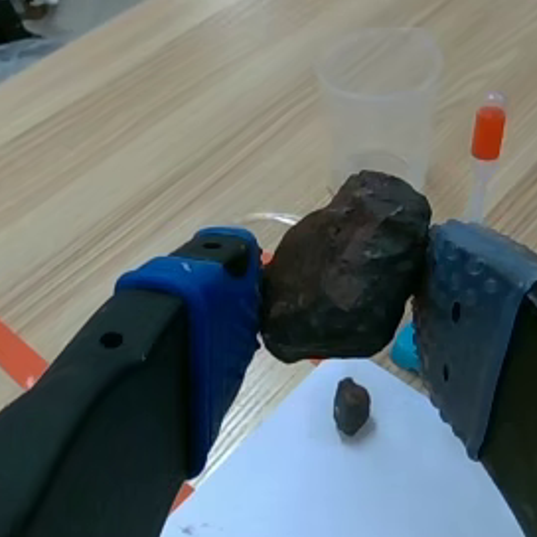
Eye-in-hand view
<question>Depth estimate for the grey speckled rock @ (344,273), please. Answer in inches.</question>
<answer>5.6 in</answer>
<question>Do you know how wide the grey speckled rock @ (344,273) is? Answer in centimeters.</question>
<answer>2.6 cm</answer>
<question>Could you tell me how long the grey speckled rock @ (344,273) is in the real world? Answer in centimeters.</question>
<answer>4.0 cm</answer>
